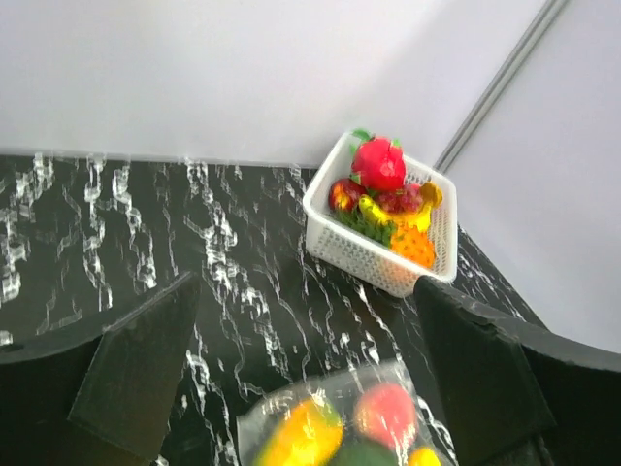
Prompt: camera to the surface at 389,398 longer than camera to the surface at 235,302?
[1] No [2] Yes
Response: [1]

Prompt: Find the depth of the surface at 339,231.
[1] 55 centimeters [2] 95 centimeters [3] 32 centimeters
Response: [1]

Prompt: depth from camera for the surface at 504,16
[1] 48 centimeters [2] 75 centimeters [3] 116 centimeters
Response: [2]

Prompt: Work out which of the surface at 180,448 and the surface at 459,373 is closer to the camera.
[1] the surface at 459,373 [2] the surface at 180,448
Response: [1]

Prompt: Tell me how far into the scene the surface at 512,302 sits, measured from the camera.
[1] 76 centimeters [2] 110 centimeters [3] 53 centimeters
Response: [1]

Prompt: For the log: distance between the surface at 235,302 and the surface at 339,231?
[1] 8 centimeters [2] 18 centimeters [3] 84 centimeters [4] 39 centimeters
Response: [2]

